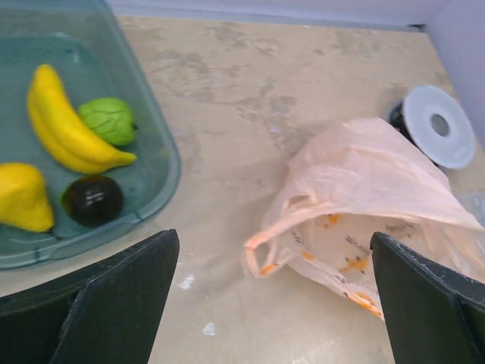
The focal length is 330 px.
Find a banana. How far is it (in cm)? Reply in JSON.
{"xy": [74, 145], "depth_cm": 38.8}
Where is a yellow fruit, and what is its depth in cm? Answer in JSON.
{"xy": [5, 191], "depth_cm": 34.0}
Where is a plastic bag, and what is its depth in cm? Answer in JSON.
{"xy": [364, 187], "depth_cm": 42.9}
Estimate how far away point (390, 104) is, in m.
0.75
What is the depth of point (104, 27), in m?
0.45
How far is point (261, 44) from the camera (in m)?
0.65
